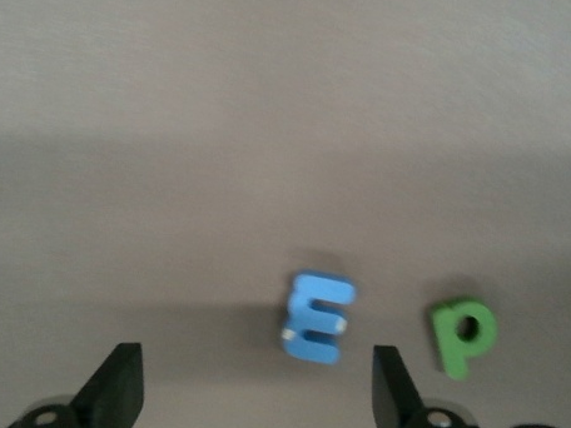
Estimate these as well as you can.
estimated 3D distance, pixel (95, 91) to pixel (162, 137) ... 3 centimeters
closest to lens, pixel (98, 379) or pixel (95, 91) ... pixel (98, 379)
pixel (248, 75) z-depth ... 19 centimeters
